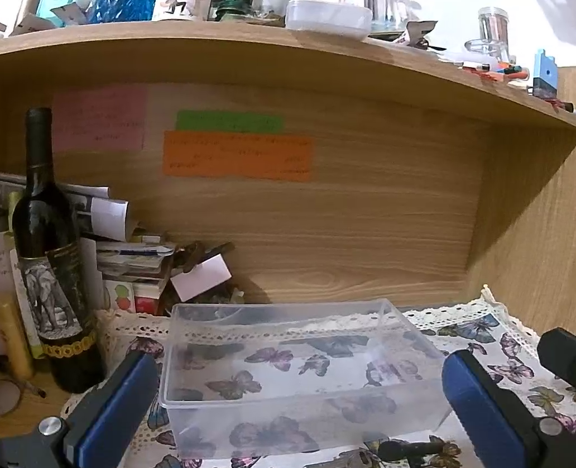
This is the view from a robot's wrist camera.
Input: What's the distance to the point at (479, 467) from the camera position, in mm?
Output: 225
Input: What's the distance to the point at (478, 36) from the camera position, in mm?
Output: 452
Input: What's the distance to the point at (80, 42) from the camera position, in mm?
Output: 195
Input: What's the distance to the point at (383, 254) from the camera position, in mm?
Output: 541
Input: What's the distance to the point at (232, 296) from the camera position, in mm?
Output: 447
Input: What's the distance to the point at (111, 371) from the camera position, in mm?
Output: 331
